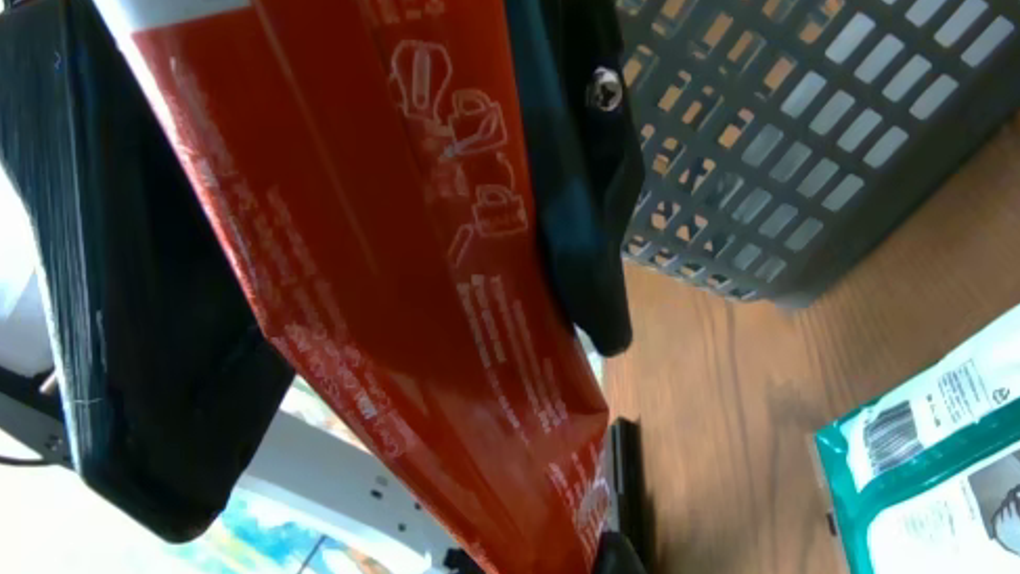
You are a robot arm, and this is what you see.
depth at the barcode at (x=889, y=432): 365 millimetres
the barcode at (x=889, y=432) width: 28 millimetres
